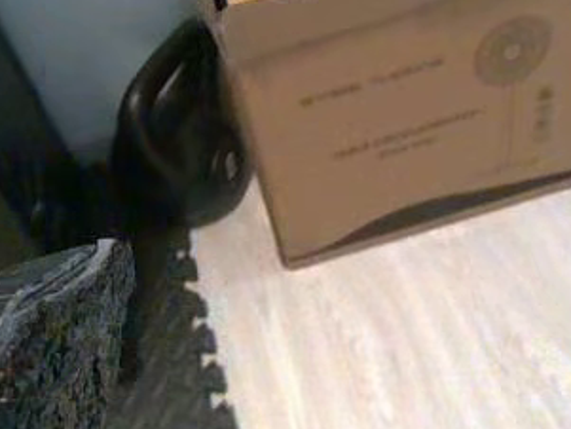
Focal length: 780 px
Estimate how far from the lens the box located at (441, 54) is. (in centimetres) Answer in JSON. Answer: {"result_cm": 76.2}
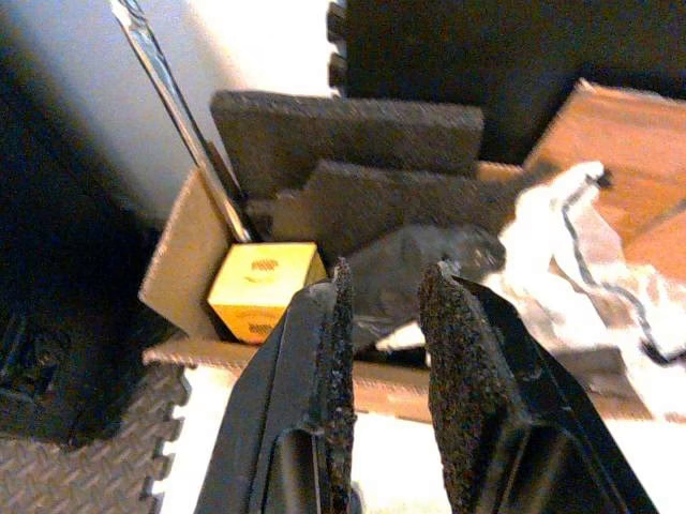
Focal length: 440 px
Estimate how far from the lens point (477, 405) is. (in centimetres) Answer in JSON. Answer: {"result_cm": 7.1}
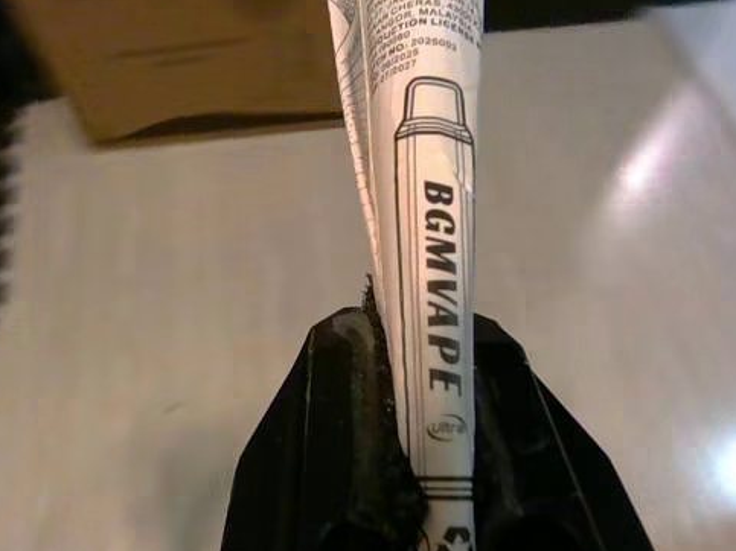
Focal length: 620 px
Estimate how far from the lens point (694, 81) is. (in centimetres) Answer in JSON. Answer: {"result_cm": 98.5}
